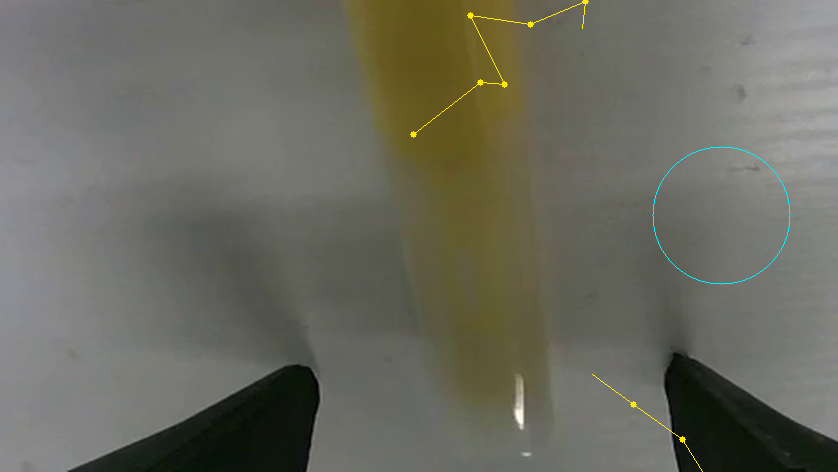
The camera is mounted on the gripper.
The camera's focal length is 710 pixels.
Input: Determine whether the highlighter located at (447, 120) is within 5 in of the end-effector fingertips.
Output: yes
